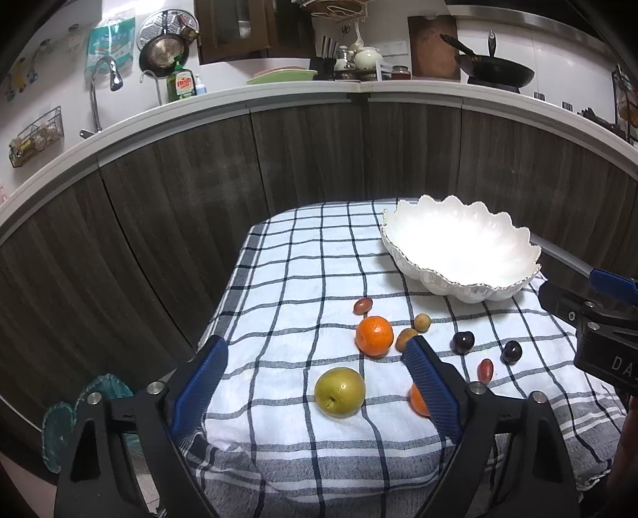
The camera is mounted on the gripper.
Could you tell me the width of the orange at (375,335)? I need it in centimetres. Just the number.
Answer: 4.1
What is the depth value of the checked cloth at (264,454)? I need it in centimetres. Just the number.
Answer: 17.0
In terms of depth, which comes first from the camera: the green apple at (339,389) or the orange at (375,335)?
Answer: green apple
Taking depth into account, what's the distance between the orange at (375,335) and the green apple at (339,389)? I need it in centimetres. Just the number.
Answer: 7.4
